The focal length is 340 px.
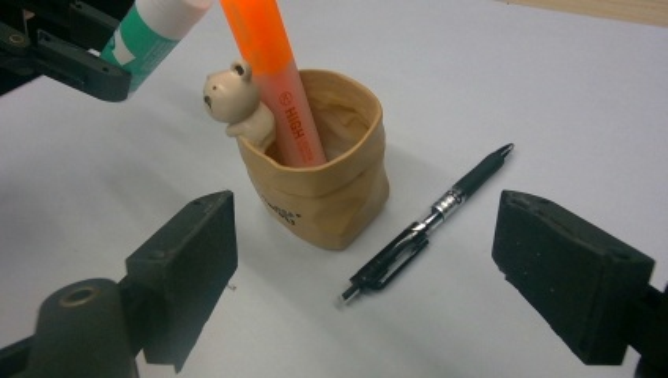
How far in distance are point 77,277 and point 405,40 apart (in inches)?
12.97

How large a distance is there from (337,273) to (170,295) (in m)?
0.14

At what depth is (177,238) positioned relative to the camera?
7.0 centimetres

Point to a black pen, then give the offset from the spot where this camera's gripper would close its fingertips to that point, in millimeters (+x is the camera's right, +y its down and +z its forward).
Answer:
[429, 224], offset (46, 14, 83)

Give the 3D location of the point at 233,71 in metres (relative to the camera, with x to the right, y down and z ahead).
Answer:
(-0.044, -0.052, 0.152)

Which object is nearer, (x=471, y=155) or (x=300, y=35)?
(x=471, y=155)

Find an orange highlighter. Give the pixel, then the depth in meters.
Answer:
[276,79], 0.170 meters

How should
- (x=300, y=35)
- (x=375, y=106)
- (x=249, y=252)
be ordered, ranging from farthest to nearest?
1. (x=300, y=35)
2. (x=249, y=252)
3. (x=375, y=106)

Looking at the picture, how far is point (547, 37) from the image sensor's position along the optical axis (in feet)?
0.97

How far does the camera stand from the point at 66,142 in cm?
31.9

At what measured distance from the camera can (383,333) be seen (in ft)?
0.56

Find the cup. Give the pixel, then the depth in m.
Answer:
(322, 189), 0.155 m

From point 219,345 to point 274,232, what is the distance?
0.235 ft

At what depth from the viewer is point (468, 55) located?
0.30 meters

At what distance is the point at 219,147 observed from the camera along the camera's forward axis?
11.00 inches

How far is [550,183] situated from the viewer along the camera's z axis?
208 millimetres

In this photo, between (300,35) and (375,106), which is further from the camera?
(300,35)

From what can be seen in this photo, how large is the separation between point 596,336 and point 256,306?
6.40 inches

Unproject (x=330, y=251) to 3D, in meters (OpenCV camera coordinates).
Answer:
(-0.002, 0.038, 0.205)

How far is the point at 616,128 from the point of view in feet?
0.73
